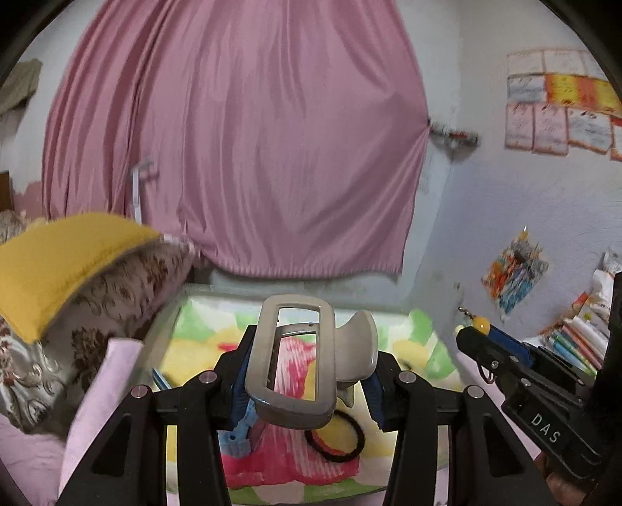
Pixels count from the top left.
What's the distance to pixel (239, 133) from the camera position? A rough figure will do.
Looking through the camera, pixel (239, 133) is about 102 cm away.
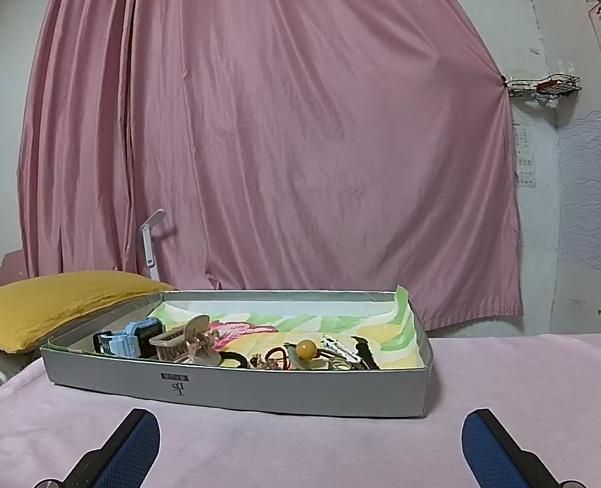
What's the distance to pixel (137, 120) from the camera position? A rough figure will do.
Looking through the camera, pixel (137, 120) is about 149 cm away.
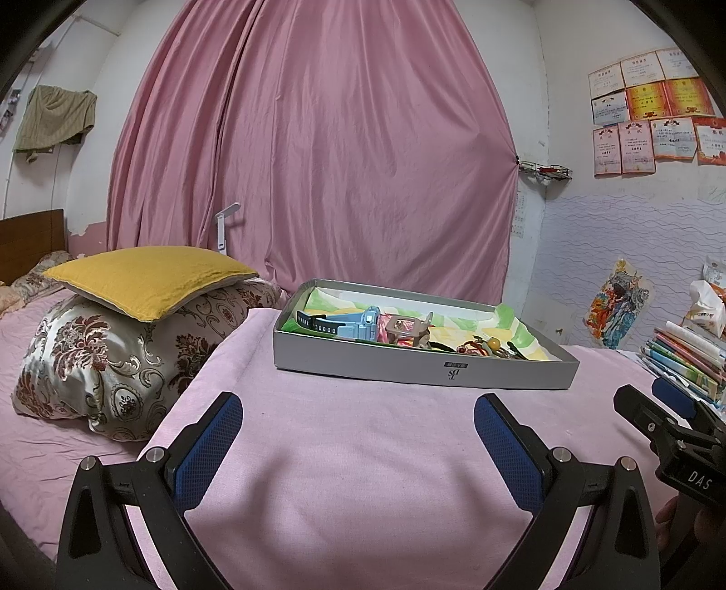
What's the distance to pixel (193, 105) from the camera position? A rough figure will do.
Looking through the camera, pixel (193, 105) is about 102 cm away.
